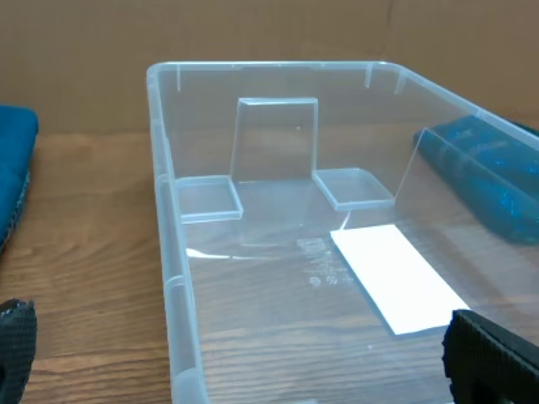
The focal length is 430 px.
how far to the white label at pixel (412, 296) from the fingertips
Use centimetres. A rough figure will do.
29
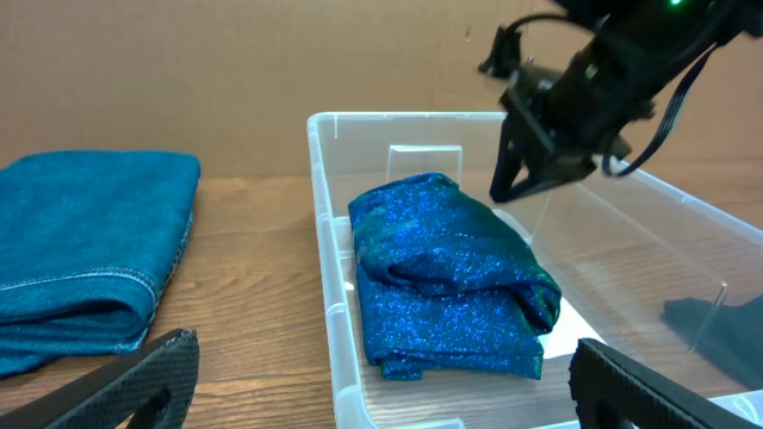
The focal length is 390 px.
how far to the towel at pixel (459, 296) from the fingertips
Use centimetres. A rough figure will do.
21
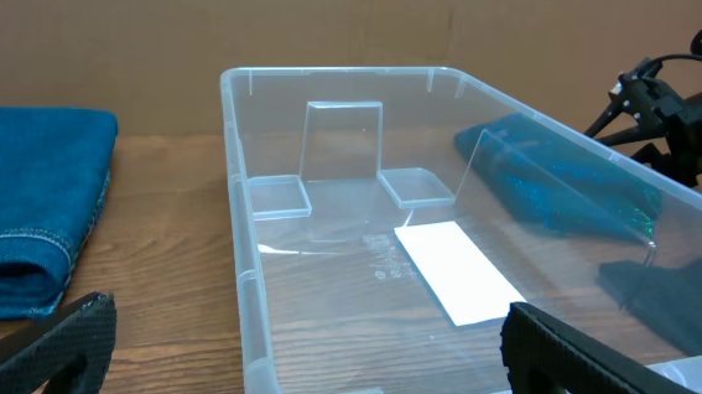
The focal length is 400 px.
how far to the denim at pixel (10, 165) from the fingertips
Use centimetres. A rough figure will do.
41
